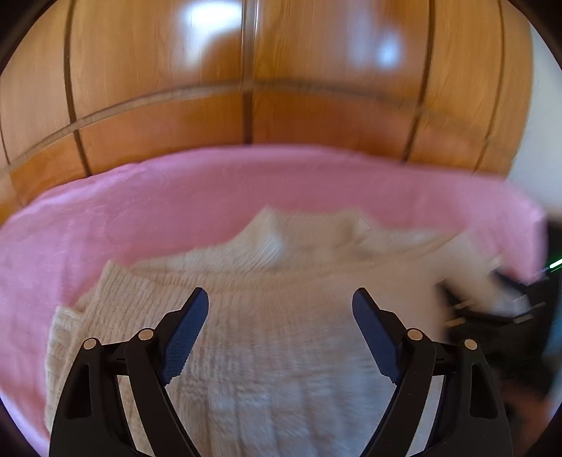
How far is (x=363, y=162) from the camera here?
39.8cm

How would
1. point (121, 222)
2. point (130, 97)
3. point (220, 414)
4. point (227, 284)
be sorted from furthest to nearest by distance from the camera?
point (130, 97) > point (121, 222) > point (227, 284) > point (220, 414)

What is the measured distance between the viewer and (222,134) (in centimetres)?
40.6

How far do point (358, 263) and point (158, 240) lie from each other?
20.0cm

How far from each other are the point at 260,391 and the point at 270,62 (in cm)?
47.5

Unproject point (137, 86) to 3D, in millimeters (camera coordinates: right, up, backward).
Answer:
(-290, 297, -289)

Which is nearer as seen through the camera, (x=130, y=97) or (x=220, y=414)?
(x=220, y=414)

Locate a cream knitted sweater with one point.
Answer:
(281,316)

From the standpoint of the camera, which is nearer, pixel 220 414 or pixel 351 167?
pixel 220 414

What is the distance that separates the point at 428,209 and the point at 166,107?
0.521 meters

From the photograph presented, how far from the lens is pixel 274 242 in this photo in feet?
0.651

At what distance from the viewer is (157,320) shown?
0.455 feet

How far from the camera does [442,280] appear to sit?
6.69 inches

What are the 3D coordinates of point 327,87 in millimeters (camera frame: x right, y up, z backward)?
(96, 301, -366)

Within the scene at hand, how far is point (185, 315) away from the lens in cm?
8.2

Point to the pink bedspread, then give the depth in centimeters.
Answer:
[176,197], 26.5 centimeters

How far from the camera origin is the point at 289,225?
0.703 feet

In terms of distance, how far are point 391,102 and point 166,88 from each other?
0.493m

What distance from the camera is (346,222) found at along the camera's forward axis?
0.221m
